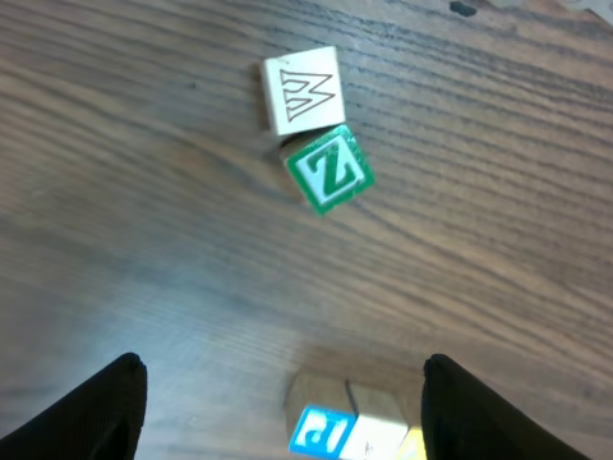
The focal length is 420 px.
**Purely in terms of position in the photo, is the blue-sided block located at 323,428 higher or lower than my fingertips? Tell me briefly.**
In the photo, the blue-sided block located at 323,428 appears lower than the fingertips.

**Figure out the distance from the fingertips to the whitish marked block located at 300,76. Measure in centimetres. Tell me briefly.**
About 11.7 cm.

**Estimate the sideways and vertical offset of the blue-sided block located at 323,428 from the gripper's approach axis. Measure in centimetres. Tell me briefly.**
It's 2.5 cm to the right and 11.8 cm down.

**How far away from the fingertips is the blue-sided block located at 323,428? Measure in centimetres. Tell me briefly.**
Roughly 14.5 cm.

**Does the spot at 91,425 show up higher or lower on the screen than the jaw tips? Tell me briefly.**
The spot at 91,425 is lower in the photo.

